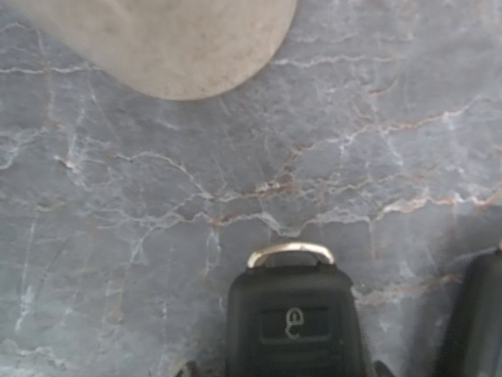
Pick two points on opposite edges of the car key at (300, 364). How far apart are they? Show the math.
True size ≈ 3.1 cm
Endpoints: (227, 366), (363, 364)
Apparent size = sqrt((363 - 227)^2 + (366 - 364)^2) = 136 px
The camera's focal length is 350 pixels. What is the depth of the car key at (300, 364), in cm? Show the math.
Distance = focal length * true size / apparent size = 350 * 3.1 / 136 = 8.0 cm
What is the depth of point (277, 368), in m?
0.078
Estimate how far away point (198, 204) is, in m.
0.098
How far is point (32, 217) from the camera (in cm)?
9.9
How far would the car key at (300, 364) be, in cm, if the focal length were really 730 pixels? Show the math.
Distance = focal length * true size / apparent size = 730 * 3.1 / 136 = 16.6 cm
